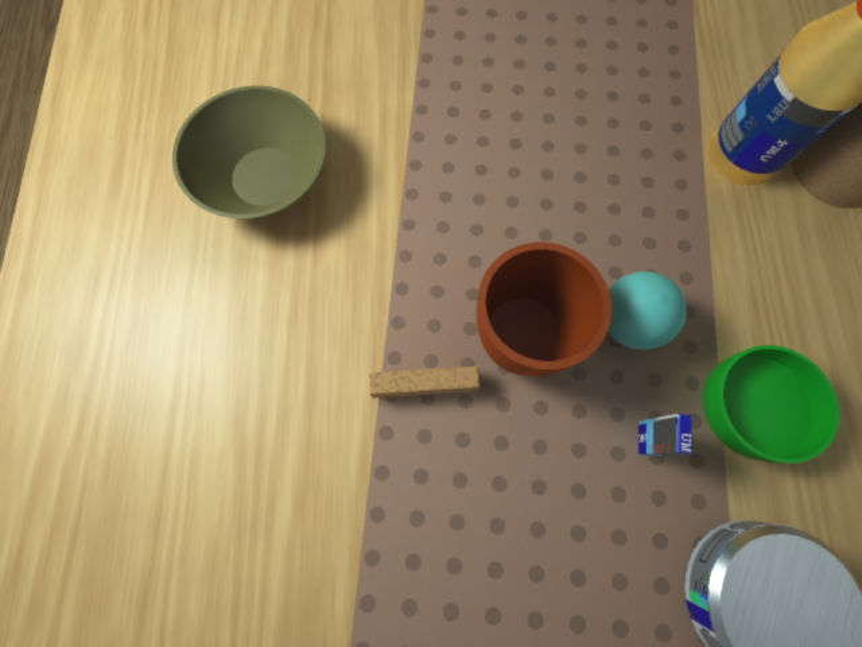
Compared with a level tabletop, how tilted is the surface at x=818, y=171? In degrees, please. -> 89
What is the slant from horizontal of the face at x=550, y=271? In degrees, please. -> 84
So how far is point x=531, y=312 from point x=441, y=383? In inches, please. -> 3.3
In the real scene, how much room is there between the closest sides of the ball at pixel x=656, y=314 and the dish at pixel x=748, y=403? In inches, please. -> 1.4
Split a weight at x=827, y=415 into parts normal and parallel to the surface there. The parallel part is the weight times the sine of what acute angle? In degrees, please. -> 88
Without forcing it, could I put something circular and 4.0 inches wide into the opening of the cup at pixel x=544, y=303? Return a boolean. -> False
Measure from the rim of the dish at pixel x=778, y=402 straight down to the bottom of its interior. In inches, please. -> 0.7
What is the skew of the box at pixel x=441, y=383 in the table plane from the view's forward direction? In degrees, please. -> 88
